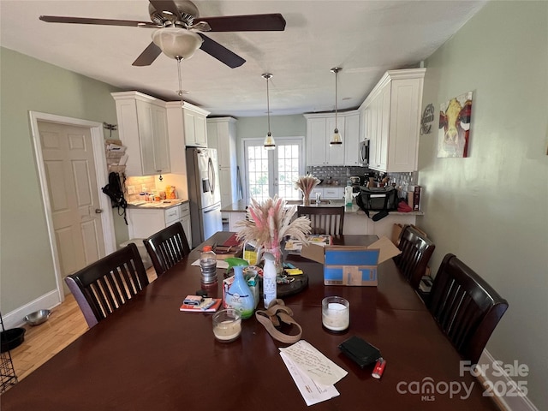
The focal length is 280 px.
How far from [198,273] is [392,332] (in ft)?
3.66

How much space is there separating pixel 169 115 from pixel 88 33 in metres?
2.25

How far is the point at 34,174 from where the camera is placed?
8.87ft

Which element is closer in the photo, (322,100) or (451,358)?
(451,358)

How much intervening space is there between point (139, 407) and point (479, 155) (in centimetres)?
244

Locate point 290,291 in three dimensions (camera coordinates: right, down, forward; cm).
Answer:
(8, 43, 139)

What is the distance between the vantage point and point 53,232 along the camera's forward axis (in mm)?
2910

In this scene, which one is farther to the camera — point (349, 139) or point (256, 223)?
point (349, 139)

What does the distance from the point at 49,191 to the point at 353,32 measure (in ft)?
11.0

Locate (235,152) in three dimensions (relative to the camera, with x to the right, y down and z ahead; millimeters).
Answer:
(-911, -1231, 6488)

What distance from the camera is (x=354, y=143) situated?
5.62 metres

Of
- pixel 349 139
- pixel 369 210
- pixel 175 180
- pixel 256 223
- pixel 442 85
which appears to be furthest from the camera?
pixel 349 139

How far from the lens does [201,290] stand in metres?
1.44

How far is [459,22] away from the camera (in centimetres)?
215

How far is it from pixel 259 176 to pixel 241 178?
1.42ft

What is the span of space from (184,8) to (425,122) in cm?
260

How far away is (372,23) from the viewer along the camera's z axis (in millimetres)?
2100

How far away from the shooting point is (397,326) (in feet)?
3.67

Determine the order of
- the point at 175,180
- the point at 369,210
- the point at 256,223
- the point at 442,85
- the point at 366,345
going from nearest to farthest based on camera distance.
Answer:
the point at 366,345 → the point at 256,223 → the point at 442,85 → the point at 369,210 → the point at 175,180

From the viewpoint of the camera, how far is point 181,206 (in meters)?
4.32

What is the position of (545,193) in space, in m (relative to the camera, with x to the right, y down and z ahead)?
(1.42, -0.06, 1.45)

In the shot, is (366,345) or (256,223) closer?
(366,345)

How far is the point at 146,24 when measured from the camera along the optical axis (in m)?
1.42
